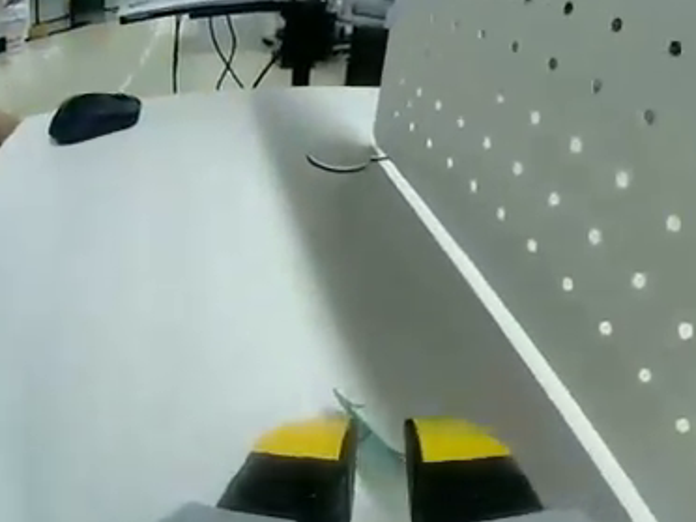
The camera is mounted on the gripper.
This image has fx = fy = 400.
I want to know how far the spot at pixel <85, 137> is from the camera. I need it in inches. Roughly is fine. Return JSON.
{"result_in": 12}
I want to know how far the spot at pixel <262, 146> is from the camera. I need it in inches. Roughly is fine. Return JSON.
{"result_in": 12}
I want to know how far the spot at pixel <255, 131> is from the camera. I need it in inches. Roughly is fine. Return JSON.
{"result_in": 13}
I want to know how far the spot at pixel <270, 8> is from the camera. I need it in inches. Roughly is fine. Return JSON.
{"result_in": 19}
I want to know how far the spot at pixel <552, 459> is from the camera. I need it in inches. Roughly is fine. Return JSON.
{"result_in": 5}
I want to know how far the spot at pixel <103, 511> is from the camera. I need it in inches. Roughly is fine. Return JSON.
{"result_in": 4}
